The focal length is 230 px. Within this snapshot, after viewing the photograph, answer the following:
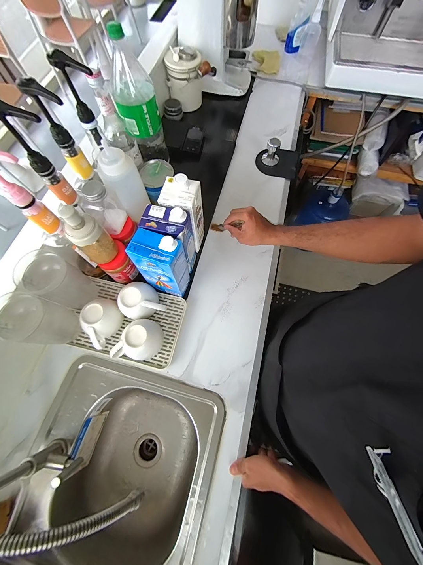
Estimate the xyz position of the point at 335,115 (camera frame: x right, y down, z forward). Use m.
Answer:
(0.650, -0.877, 1.146)

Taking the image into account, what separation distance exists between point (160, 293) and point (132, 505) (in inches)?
15.09

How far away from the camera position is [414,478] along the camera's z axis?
0.180 metres

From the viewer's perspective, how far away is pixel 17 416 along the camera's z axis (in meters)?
0.518

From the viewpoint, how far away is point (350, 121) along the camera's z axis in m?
1.157

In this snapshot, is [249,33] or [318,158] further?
[318,158]

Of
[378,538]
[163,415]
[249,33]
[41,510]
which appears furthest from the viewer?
[249,33]

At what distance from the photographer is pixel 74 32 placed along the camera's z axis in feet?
5.111

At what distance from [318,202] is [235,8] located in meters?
0.852

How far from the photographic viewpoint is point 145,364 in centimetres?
53.7

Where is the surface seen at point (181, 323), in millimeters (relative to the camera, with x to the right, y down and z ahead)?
(-74, 100, 570)

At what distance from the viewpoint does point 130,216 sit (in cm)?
54.8

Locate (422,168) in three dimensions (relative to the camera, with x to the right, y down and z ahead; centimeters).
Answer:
(106.1, -57.6, 110.1)

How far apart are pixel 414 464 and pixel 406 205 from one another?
1561mm

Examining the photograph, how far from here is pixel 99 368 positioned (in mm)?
541

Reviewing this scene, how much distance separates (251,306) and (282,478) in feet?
1.096

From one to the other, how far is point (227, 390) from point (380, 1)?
1.270 meters

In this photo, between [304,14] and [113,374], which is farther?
[304,14]

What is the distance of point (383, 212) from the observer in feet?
4.303

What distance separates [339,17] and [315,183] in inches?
26.24

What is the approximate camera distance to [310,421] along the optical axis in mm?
322

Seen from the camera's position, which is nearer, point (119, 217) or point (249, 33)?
point (119, 217)

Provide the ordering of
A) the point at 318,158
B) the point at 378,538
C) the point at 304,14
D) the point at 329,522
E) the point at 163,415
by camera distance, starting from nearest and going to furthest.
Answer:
the point at 378,538
the point at 329,522
the point at 163,415
the point at 304,14
the point at 318,158
